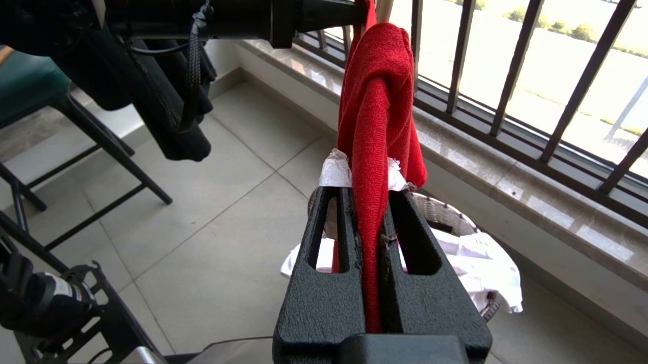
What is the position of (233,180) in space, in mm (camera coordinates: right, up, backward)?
(-348, 6, -1368)

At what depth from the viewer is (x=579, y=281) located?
0.809 meters

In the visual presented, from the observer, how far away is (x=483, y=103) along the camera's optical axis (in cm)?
89.6

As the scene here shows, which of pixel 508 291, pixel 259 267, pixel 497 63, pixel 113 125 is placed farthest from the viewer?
pixel 113 125

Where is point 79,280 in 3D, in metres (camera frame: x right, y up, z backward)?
(-0.425, -0.172, -0.617)

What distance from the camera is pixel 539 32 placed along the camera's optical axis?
0.669 metres

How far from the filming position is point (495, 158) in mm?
871

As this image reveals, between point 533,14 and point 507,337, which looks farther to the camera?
point 507,337

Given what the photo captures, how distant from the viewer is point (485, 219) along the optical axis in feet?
3.072

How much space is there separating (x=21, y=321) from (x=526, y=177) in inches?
38.90

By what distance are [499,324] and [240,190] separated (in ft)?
3.093

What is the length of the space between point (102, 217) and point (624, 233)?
1.612 meters

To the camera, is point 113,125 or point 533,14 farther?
point 113,125

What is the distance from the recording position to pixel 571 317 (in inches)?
34.81

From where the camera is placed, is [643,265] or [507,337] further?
[507,337]

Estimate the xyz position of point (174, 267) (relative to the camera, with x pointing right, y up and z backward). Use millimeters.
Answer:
(-494, -282, -1175)

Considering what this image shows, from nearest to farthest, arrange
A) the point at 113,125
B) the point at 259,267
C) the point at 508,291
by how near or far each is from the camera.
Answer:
the point at 508,291, the point at 259,267, the point at 113,125

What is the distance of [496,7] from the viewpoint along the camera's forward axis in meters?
0.707

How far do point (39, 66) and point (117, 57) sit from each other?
0.528 meters

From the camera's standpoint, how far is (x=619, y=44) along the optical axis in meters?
0.578

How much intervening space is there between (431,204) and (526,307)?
17.22 inches

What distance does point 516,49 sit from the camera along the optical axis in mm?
680

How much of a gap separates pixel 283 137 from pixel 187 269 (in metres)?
0.627
